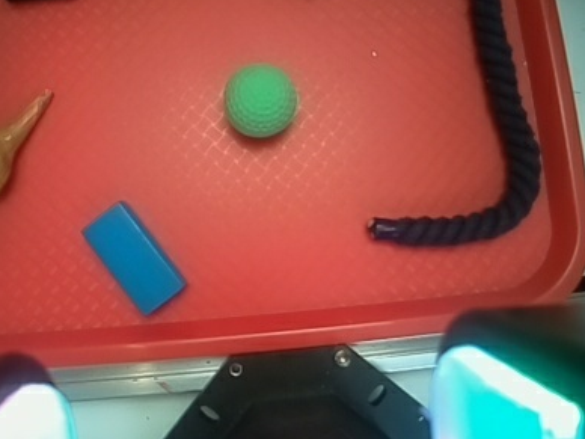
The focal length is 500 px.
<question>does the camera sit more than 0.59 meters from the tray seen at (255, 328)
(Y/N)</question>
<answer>N</answer>
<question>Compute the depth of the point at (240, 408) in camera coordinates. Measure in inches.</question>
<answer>10.4 inches</answer>
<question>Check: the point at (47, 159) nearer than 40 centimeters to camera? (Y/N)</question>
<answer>Y</answer>
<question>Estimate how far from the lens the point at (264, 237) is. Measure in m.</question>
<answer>0.293 meters</answer>
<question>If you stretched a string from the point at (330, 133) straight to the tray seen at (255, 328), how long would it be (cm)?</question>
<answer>12.3 centimeters</answer>
